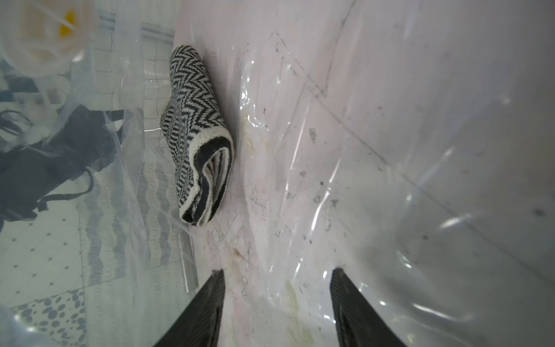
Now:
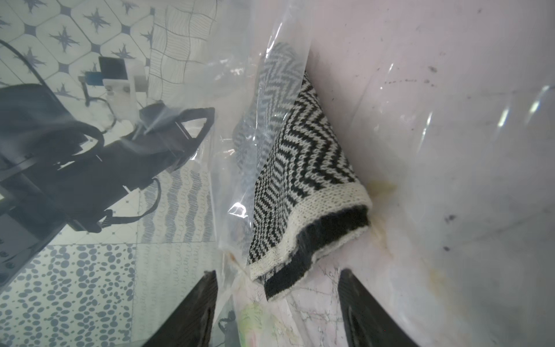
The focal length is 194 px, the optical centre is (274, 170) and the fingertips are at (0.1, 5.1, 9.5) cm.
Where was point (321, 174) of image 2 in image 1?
[208, 121]
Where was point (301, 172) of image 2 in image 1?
[196, 120]
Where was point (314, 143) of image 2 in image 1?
[206, 108]
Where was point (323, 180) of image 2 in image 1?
[209, 124]
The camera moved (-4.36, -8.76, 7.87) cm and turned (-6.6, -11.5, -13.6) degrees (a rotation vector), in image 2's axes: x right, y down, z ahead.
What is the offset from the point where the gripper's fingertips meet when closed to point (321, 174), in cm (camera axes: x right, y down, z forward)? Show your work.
Same point in image 1: (208, 121)
Lens distortion: small, but non-square pixels can throw off triangulation
Depth ≈ 12.3 cm
Right of the camera = (x - centre x) · depth / focal length = (321 - 274) · 12.3 / 194 = 3.0 cm
Down from the camera = (y - centre y) · depth / focal length = (174 - 170) · 12.3 / 194 = 0.3 cm
Offset = (right, down, depth) - fingertips = (3.0, 0.3, 12.3) - (0.1, 5.1, 9.5) = (2.9, -4.8, 2.8) cm
Between the fingers? no
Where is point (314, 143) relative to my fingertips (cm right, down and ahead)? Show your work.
Same point in image 1: (206, 108)
Lens distortion: small
Without the rotation = (206, 108) rotated by (6.6, 11.5, 13.6) degrees = (264, 76)
Disparity in y = 76 - 143 = -67 px
Pixels from centre = 76 - 170 = -94 px
Depth = (focal length · move down - pixels from centre · move ahead) / disparity = (194 · (-8.76) - (-94) · 7.87) / (-67) = (-1699.44 - (-739.78)) / (-67) = -959.66 / (-67) = 14.3 cm
Right of the camera ≈ 2.9 cm
Down from the camera ≈ -1.8 cm
Offset = (right, down, depth) - fingertips = (2.9, -1.8, 14.3) - (0.1, 5.1, 9.5) = (2.8, -6.9, 4.8) cm
Between the fingers? no
